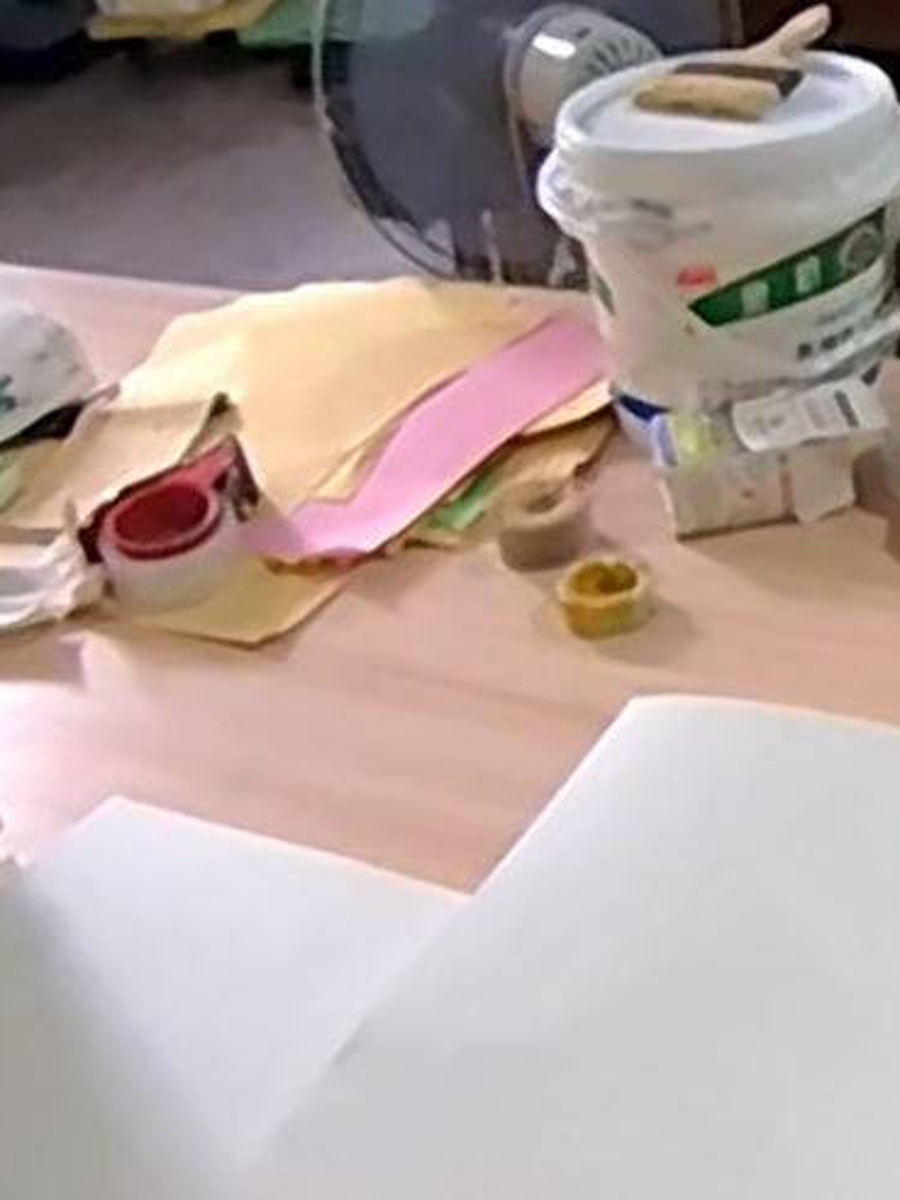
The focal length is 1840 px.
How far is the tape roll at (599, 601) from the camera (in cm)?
123.1
